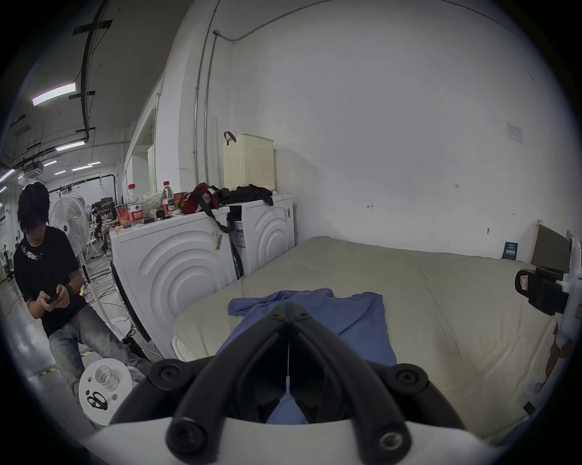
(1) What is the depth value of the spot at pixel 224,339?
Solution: ~16.5 inches
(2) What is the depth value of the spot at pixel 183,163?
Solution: ~50.8 inches
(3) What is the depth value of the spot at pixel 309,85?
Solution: ~43.1 inches
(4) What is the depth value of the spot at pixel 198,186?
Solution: ~26.7 inches
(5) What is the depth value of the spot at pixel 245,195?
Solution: ~39.1 inches
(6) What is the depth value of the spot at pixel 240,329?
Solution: ~17.8 inches
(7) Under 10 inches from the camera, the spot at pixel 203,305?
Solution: No
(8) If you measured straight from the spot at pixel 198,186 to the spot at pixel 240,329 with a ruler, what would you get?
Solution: ~23.9 inches
